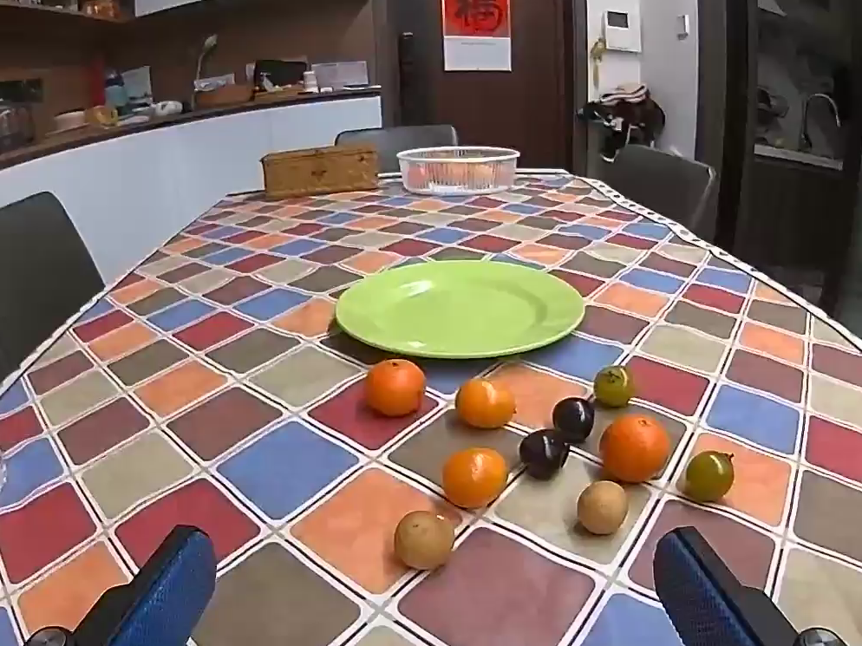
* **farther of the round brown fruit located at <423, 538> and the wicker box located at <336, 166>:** the wicker box
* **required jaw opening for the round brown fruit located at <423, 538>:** 2.7 cm
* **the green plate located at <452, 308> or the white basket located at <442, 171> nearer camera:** the green plate
